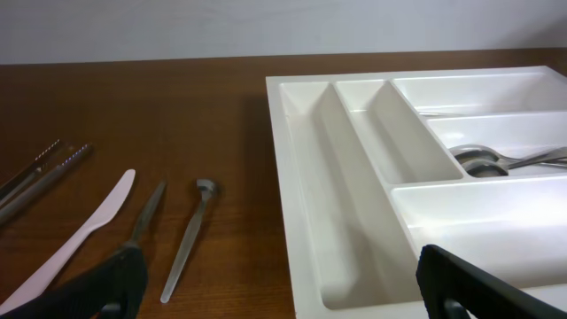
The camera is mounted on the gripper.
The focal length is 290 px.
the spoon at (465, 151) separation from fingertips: 34 centimeters
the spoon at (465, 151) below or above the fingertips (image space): above
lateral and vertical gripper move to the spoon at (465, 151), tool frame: right by 22 centimeters, down by 7 centimeters
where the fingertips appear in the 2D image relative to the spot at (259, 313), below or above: above
